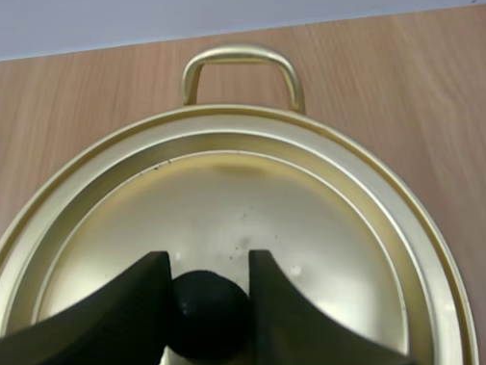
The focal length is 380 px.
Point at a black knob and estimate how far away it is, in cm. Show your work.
Pixel: (210, 312)
Edges: (205, 361), (213, 272)
Apparent size = √((213 − 205)² + (361 − 272)²) = 89 px
Real size ≈ 2.5 cm
Distance from the camera = focal length × real size ÷ apparent size = 380 × 2.5 ÷ 89 = 10.7 cm
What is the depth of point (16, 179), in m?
0.24
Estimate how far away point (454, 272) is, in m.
0.12
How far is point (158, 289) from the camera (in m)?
0.11
